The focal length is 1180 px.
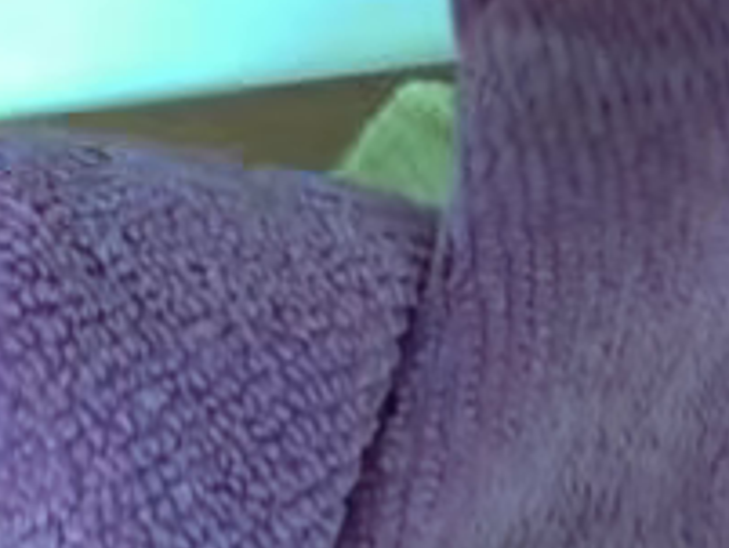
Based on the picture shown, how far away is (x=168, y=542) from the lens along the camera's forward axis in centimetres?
8.1

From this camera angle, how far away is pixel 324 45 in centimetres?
46.7

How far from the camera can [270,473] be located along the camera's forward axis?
8.5 cm

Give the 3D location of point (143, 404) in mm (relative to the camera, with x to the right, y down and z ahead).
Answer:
(-16, 9, 84)

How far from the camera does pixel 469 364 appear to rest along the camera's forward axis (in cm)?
9.7

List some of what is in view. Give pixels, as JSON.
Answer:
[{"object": "purple cloth", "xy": [538, 408]}]

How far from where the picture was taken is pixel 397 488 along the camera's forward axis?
0.093 m

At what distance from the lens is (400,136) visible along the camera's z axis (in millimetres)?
337

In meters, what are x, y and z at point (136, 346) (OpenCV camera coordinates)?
(-0.017, 0.005, 0.086)

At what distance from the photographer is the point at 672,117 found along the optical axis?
10.9 centimetres

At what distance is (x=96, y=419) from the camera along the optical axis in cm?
8.3
